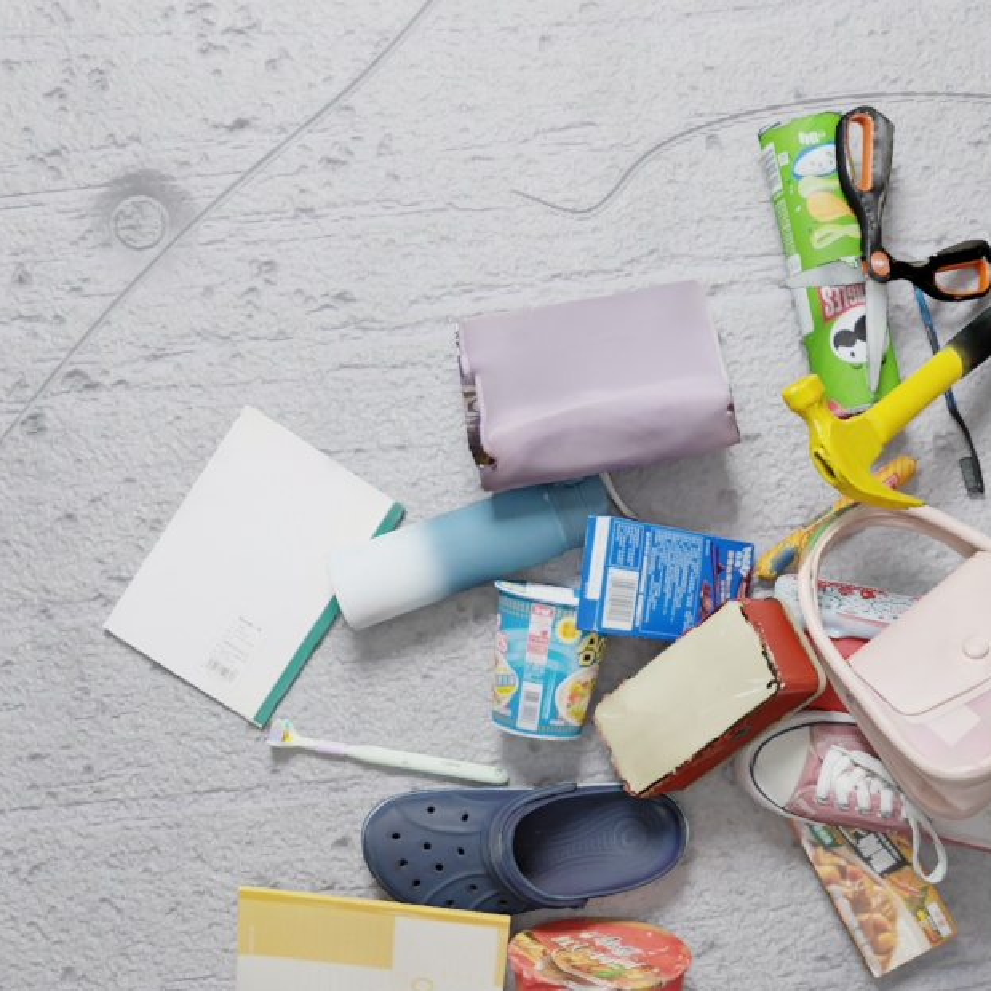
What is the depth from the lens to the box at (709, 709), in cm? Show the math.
Edge pixels: (611, 762), (798, 633)
True size parallel to the image plane ≈ 16.7 cm
Apparent size = √((798 − 611)² + (762 − 633)²) = 227 px
Focal length ≈ 1470 px
Depth = focal length × true size / apparent size = 1470 × 16.7 / 227 = 108.1 cm
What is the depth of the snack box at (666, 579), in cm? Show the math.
Edge pixels: (580, 578), (750, 578)
True size parallel to the image plane ≈ 12.9 cm
Apparent size = 750 − 580 = 170 px
Depth = focal length × true size / apparent size = 1470 × 12.9 / 170 = 111.5 cm
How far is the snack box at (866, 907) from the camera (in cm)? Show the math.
Edge pixels: (792, 819), (880, 978)
True size parallel to the image plane ≈ 14.3 cm
Apparent size = √((880 − 792)² + (978 − 819)²) = 182 px
Depth = focal length × true size / apparent size = 1470 × 14.3 / 182 = 115.5 cm
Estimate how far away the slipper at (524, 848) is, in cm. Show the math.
Edge pixels: (361, 850), (688, 838)
True size parallel to the image plane ≈ 25.0 cm
Apparent size = √((688 − 361)² + (850 − 838)²) = 327 px
Depth = focal length × true size / apparent size = 1470 × 25.0 / 327 = 112.4 cm
